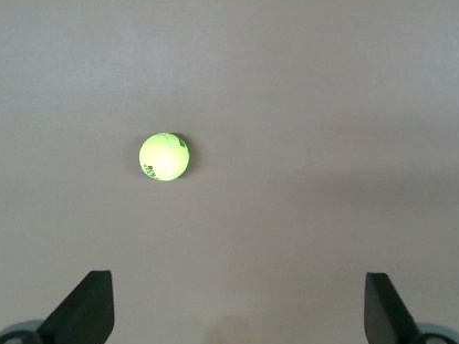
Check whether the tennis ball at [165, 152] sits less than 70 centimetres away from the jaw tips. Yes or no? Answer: Yes.
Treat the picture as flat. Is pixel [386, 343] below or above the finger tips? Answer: Below.
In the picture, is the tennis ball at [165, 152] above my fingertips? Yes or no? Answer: Yes.
